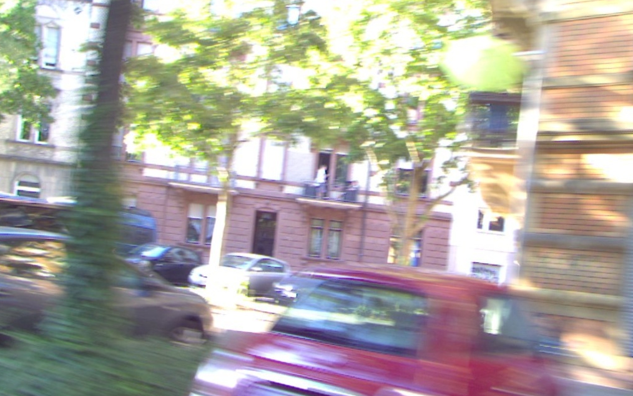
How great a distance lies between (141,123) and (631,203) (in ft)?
36.5

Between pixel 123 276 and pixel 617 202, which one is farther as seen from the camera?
pixel 617 202

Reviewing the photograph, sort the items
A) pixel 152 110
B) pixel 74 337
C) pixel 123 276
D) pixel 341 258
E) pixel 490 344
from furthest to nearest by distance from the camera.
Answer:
pixel 341 258 → pixel 152 110 → pixel 123 276 → pixel 74 337 → pixel 490 344

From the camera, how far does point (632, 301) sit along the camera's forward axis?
8.71 meters

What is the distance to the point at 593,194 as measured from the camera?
9093 mm

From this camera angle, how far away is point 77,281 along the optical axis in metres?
4.44

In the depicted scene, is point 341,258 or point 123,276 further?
point 341,258

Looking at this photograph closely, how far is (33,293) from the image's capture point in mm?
5977

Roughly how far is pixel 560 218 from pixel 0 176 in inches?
1205

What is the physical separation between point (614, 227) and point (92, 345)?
753cm

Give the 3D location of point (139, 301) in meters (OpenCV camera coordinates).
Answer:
(-1.93, 1.11, 6.84)

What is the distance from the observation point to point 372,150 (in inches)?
835

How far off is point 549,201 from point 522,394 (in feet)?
21.7

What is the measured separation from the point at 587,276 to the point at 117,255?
712 cm

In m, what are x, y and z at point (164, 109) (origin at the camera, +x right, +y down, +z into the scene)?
(-3.06, -1.69, 13.17)

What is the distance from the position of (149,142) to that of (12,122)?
18.4 meters

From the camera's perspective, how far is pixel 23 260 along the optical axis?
20.7 ft

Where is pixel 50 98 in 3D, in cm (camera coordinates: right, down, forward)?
(-1169, -410, 2917)

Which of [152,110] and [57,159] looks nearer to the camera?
[152,110]

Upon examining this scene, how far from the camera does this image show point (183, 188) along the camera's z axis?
31.5 metres

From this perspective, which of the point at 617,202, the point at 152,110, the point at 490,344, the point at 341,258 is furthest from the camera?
the point at 341,258

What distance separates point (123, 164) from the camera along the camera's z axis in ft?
15.6

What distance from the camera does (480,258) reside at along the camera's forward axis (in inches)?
1269
